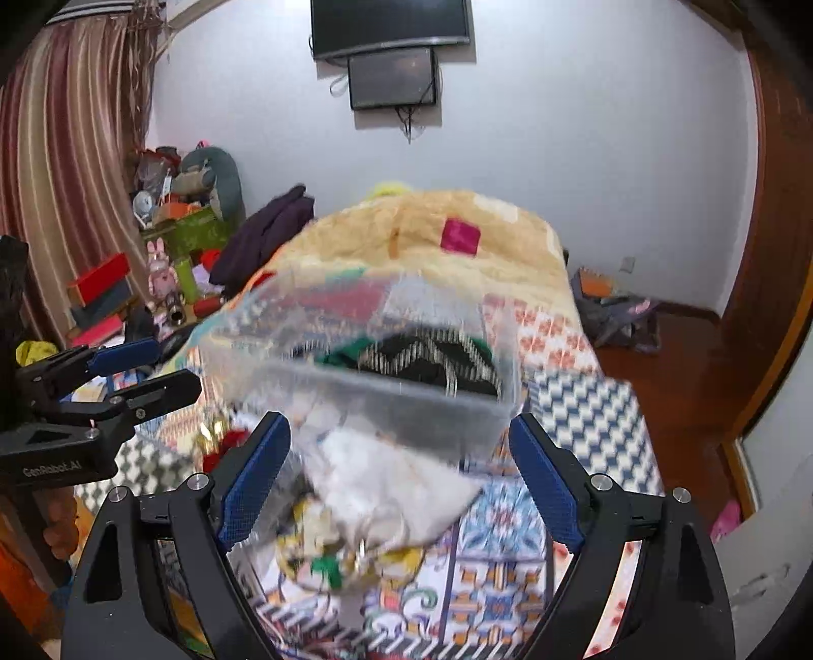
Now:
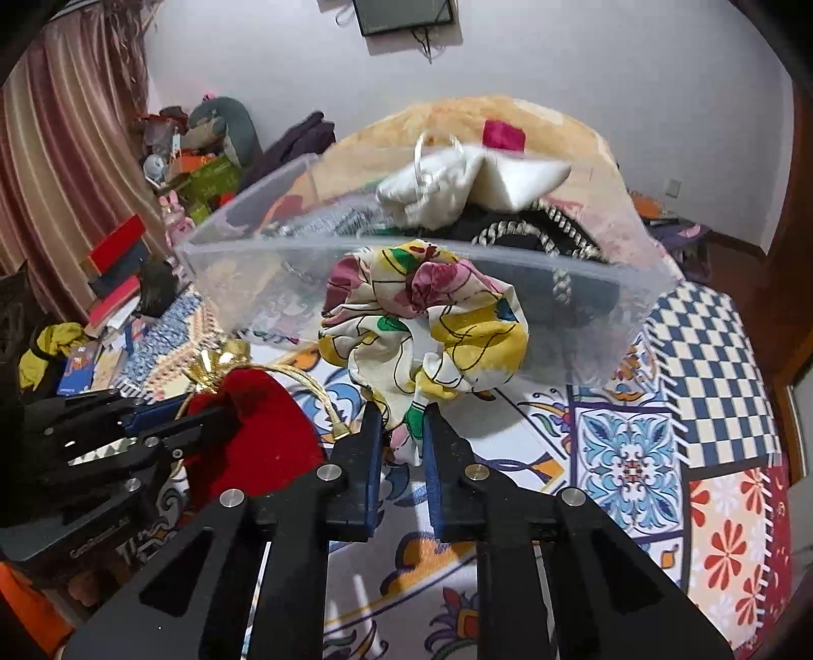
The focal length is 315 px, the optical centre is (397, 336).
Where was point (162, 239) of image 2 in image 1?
[145, 284]
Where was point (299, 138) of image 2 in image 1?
[280, 212]
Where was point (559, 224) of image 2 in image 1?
[464, 347]
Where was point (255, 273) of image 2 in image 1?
[259, 375]
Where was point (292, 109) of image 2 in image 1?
[279, 171]
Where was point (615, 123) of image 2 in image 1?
[576, 206]
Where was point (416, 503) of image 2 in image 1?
hidden
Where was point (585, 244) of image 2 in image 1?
[482, 367]
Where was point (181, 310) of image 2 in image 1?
hidden
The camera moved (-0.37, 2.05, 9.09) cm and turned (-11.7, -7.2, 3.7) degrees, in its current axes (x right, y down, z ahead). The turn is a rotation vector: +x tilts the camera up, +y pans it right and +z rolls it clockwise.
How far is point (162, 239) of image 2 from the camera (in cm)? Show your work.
In image 1: (145, 284)
Lens distortion: too large to triangulate
Depth ≈ 131.3 cm
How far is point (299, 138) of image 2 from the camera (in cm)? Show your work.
In image 1: (280, 212)
Lens distortion: too large to triangulate
Depth ≈ 72.3 cm
